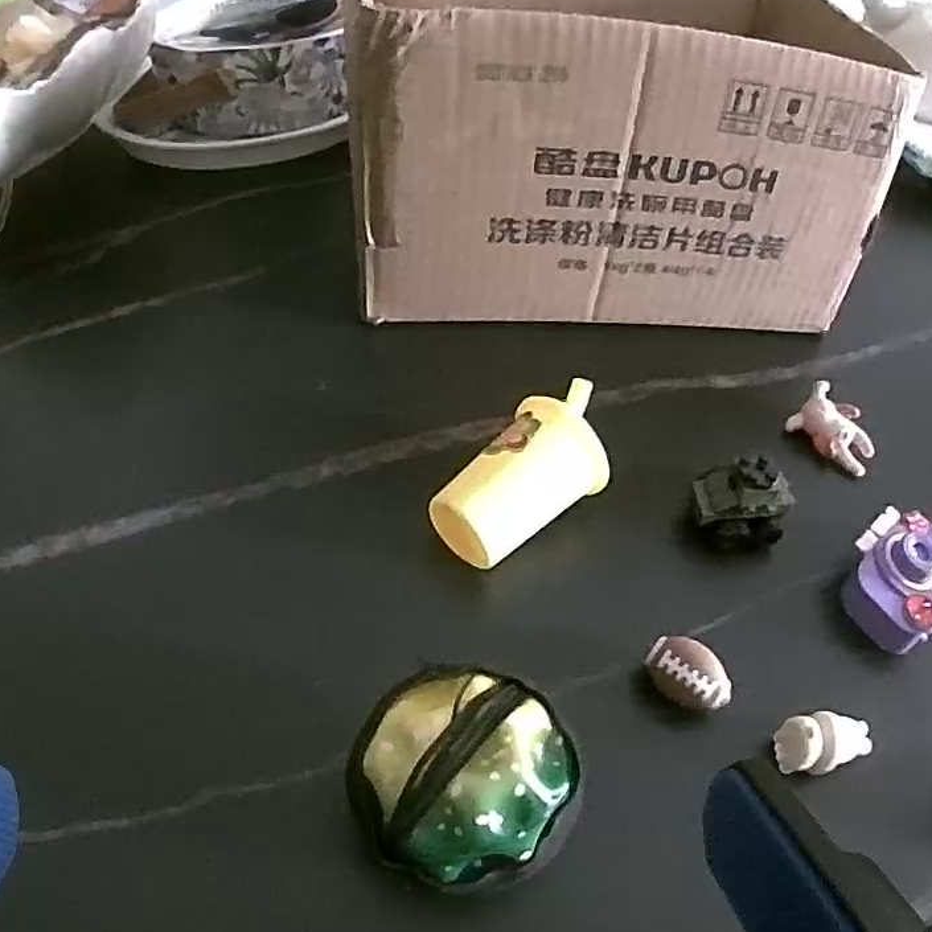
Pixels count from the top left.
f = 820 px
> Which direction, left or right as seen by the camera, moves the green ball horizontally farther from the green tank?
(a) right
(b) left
b
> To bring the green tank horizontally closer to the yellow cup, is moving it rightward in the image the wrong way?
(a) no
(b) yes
b
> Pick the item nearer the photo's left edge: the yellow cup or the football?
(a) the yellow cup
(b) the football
a
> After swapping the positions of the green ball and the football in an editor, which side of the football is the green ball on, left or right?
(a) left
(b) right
b
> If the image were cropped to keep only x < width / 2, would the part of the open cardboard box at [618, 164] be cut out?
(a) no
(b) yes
b
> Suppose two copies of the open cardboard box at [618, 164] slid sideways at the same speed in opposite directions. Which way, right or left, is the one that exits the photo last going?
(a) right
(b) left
b
